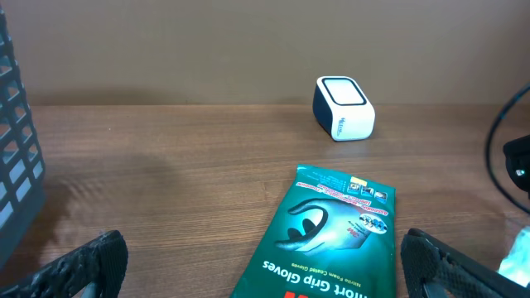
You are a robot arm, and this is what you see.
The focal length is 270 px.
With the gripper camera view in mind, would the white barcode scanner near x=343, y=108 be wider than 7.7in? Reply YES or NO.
NO
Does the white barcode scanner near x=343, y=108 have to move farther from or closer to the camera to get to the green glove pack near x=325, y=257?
closer
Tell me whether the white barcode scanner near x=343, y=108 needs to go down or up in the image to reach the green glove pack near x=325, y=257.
down
